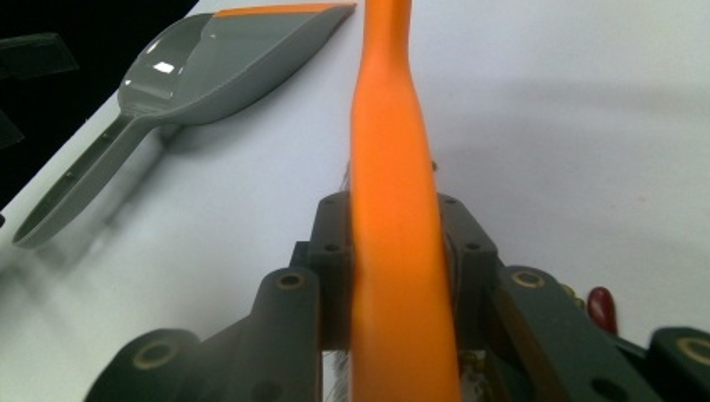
**Need to know the nearer one: the dustpan at 208,67 or the point at 342,258.**
the point at 342,258

**How far is the point at 385,24 from where the picture was taken? Answer in millimetres. No need to be exact.**
92 mm

**Figure out whether the point at 77,220 or the point at 603,292 is nearer the camera.**
the point at 603,292

**Estimate the distance from the camera to the point at 623,272. Answer in millimetres. No need to be exact.**
112 mm

**Would you say the point at 533,158 sits under 330 mm away from the camera? (Y/N)**
Y

**For this image, determine the depth of the point at 66,156. Answer in millimetres. No need to be exact.**
357 mm

